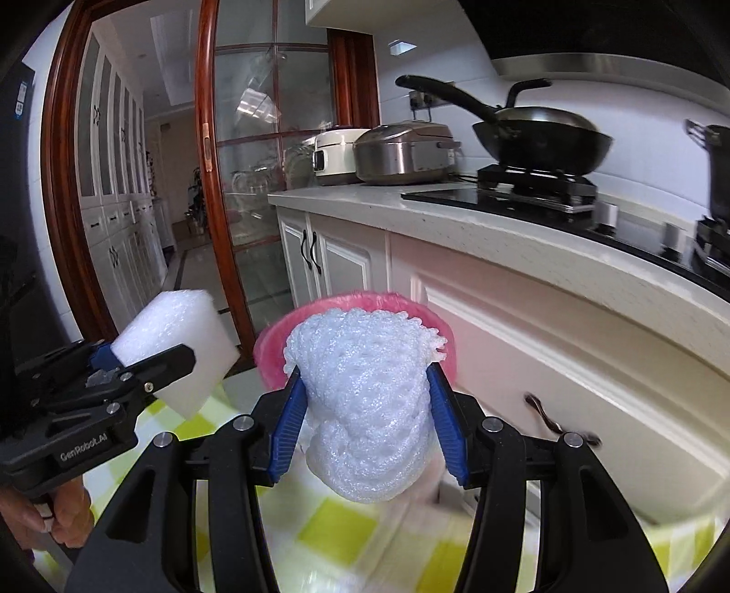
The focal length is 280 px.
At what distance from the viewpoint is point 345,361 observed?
0.362 feet

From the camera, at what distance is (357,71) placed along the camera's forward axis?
1.089m

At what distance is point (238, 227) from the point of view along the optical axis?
1.187 meters

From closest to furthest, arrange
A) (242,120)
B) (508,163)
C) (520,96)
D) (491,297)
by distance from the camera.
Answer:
(491,297) → (508,163) → (520,96) → (242,120)

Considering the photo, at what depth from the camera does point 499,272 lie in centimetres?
30.5

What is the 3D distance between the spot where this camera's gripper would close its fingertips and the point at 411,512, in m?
0.176

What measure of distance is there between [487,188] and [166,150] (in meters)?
5.458

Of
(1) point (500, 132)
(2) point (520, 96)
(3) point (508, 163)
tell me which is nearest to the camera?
(1) point (500, 132)

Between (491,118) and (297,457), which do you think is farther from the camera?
(491,118)

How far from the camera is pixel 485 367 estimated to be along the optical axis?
0.375 meters

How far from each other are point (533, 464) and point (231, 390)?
139.0cm

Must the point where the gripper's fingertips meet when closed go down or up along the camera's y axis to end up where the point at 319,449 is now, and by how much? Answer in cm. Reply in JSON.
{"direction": "down", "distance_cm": 2.3}

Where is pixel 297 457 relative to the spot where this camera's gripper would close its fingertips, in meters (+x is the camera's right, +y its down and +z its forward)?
(-0.076, 0.131, 0.135)

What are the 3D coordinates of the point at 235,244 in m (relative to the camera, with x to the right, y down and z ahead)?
(-0.616, -0.269, 1.202)

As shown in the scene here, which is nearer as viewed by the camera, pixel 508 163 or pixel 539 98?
pixel 508 163

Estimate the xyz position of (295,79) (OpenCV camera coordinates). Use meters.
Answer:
(-0.346, -1.085, 1.026)

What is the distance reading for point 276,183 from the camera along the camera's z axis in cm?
121.5

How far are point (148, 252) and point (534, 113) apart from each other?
306.0 cm

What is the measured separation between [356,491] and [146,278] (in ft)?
8.870

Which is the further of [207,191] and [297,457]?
[207,191]

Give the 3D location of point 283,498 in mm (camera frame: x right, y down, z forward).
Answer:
(-82, 193, 220)

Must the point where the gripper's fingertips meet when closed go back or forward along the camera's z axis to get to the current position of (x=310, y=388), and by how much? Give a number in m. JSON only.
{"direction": "back", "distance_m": 0.019}

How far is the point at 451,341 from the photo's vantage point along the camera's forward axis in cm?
32.2

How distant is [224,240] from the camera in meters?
1.118

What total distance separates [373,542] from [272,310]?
4.495 ft

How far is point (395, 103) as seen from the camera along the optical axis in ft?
3.494

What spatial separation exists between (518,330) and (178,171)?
557.1 cm
